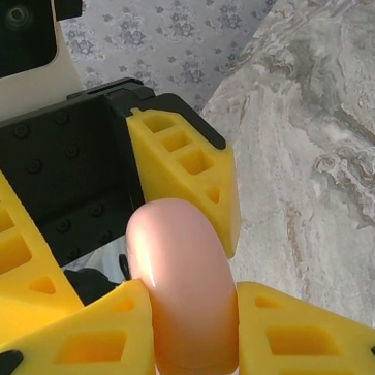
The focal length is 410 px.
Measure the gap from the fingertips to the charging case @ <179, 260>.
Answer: roughly 1.6 centimetres
